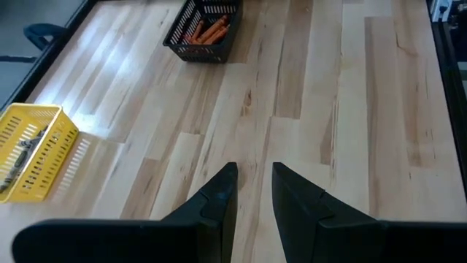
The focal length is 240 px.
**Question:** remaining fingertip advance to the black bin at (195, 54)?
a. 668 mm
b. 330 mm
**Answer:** b

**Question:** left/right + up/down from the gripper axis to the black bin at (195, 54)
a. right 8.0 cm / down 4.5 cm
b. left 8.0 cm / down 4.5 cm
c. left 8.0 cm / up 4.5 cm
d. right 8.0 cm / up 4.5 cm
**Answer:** c

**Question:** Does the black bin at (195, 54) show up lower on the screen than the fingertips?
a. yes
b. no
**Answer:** b

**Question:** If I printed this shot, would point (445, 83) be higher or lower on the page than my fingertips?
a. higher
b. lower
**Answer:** a

